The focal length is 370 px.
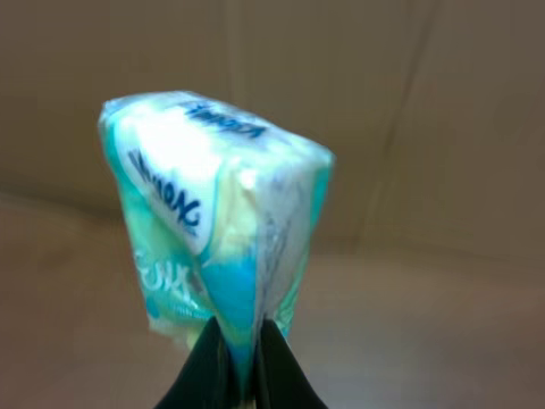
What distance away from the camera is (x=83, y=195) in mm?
462

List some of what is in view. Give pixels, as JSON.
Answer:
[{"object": "soft teal-and-white plastic-wrapped packet", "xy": [216, 216]}]

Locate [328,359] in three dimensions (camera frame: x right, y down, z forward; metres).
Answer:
(0.062, 0.173, 0.415)

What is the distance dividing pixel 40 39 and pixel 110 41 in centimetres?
6.5

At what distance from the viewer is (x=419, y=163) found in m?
0.338

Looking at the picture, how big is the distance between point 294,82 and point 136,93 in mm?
142

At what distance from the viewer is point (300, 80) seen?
29.0 centimetres

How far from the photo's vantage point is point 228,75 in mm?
296

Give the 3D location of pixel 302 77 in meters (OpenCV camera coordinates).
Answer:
(0.023, -0.099, 0.288)

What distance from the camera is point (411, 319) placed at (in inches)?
17.70

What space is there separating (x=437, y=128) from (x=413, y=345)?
255 millimetres

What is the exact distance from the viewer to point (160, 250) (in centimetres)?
10.7

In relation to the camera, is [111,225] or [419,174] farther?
[111,225]

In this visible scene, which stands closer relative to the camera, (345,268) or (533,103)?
(533,103)

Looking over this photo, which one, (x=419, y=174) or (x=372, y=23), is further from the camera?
(x=419, y=174)

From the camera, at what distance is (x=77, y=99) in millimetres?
339

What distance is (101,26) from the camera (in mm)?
279

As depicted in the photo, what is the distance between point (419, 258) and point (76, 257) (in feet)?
1.464
